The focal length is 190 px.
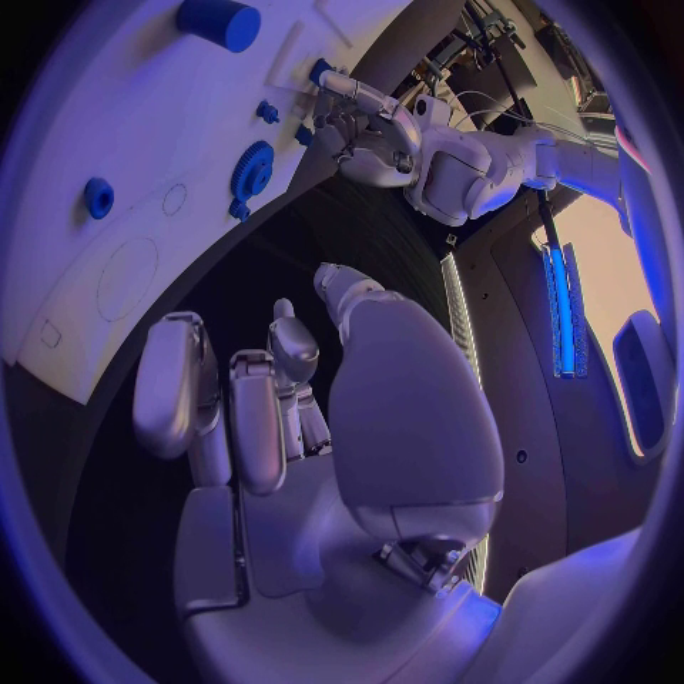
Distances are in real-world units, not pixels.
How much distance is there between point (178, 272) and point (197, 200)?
0.247 ft

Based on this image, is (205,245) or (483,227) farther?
(483,227)

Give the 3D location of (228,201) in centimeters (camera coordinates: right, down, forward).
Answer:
(-12.7, -13.2, 18.2)

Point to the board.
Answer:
[86, 128]

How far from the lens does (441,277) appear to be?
7.513 feet

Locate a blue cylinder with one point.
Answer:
(217, 22)

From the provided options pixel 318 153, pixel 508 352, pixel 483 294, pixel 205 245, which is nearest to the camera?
pixel 205 245

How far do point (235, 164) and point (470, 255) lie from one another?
272.9 cm

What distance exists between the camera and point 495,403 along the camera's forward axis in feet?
3.83

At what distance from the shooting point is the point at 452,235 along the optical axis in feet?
7.29

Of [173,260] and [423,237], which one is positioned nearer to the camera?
[173,260]

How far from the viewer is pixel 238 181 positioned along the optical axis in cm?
15.9

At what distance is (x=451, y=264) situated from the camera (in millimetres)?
2273

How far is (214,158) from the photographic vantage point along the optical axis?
0.12m

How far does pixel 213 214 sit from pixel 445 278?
2.74 metres

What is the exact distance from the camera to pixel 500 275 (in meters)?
1.53

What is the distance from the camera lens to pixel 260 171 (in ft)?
0.55

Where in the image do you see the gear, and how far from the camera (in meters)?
[254, 170], 0.164 meters

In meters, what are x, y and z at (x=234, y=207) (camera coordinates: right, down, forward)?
(-0.124, -0.130, 0.190)

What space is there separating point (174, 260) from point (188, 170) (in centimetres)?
8.2
